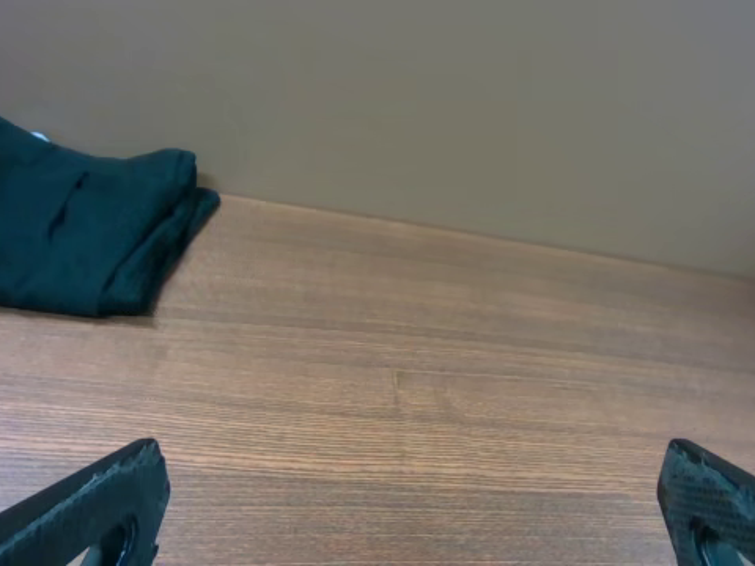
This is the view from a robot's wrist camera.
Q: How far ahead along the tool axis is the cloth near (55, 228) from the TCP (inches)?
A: 12.3 in
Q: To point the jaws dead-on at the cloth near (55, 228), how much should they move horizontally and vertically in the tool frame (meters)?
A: 0.291 m to the left; 0.066 m down
